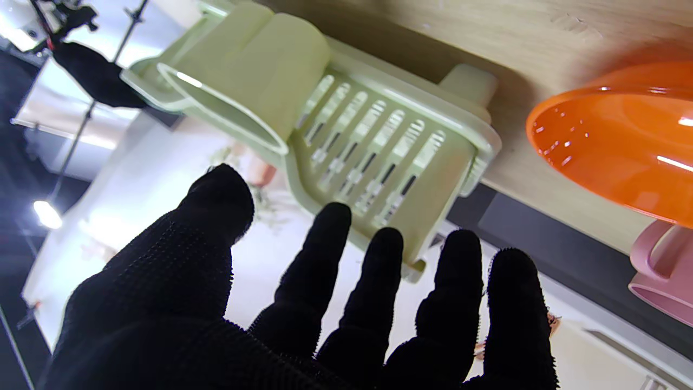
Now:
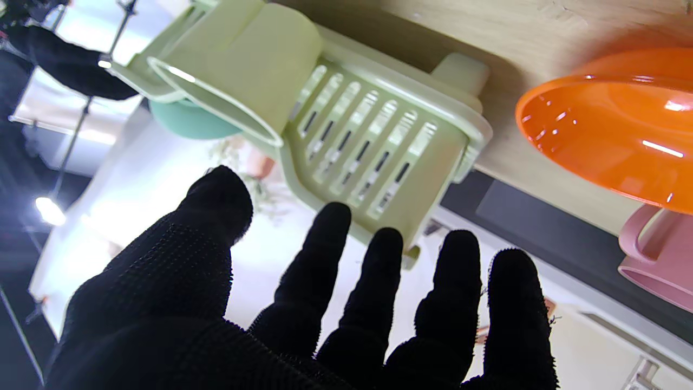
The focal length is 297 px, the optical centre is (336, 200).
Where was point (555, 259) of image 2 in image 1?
[560, 275]
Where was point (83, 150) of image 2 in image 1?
[84, 154]
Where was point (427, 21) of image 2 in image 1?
[436, 32]
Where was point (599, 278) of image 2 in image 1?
[603, 294]
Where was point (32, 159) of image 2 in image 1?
[32, 162]
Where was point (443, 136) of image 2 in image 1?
[450, 147]
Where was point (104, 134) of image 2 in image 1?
[105, 139]
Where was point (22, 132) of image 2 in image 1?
[23, 135]
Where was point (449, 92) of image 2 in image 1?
[458, 103]
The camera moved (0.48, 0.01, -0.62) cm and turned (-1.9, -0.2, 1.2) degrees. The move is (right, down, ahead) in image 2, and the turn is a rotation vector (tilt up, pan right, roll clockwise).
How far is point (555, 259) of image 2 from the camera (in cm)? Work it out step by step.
Match in image 1: (560, 275)
Lens distortion: small
With the camera's turn undone = (560, 275) rotated by (1.9, 0.2, -1.2) degrees = (561, 260)
Shift in x = 561 - 555 = 6 px, too small to triangulate
Depth: about 54.9 cm
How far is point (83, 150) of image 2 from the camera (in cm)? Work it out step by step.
Match in image 1: (84, 154)
Lens distortion: small
With the camera's turn undone = (84, 154) rotated by (1.9, 0.2, -1.2) degrees = (83, 149)
Shift in y = 149 - 150 = -1 px, too small to triangulate
Depth: about 236.9 cm
